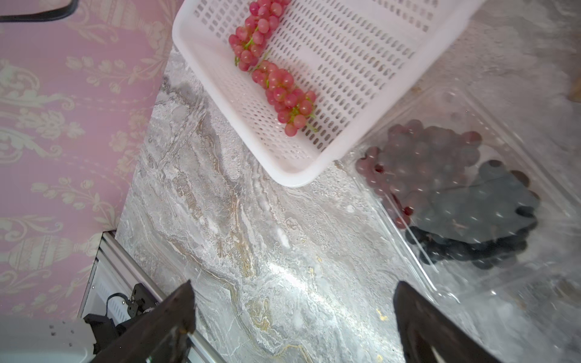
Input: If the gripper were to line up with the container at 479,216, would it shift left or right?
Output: Right.
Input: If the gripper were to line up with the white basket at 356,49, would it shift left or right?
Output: Right.
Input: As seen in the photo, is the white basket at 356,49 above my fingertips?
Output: Yes.
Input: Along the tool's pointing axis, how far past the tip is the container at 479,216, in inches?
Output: About 3 in.
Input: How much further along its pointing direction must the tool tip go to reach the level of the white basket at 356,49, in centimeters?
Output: About 29 cm.
